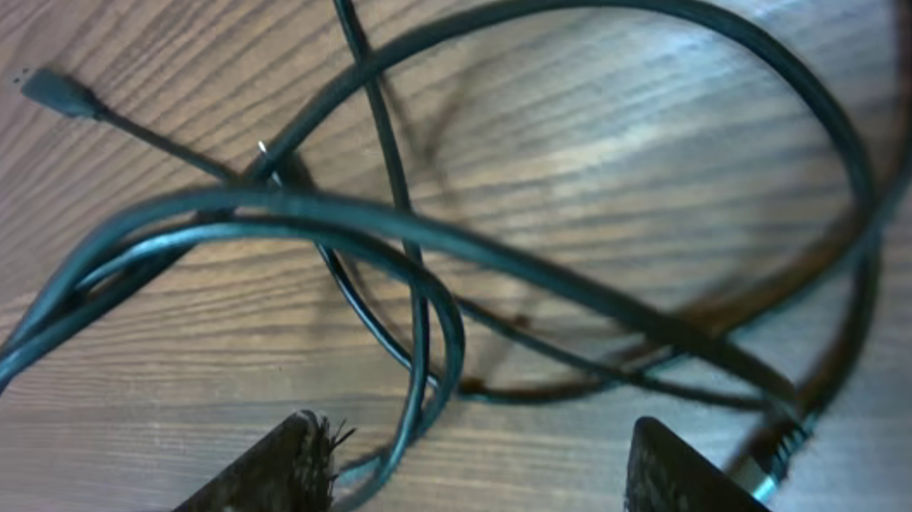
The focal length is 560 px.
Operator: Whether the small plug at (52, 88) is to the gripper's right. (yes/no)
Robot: no
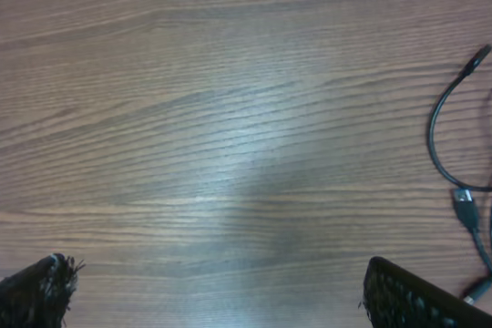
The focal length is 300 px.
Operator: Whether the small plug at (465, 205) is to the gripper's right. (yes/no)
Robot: yes
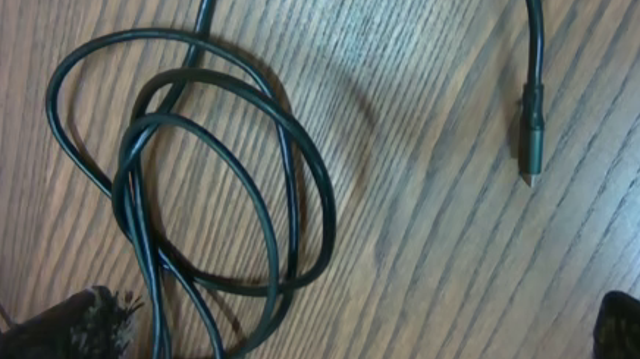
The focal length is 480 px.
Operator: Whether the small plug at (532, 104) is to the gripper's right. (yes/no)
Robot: yes
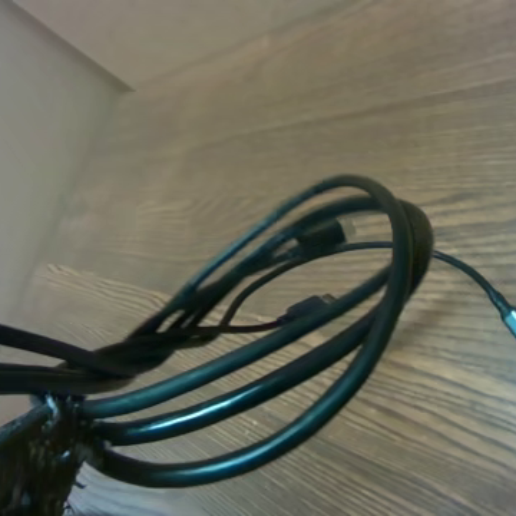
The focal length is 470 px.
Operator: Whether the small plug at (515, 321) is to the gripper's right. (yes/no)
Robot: yes
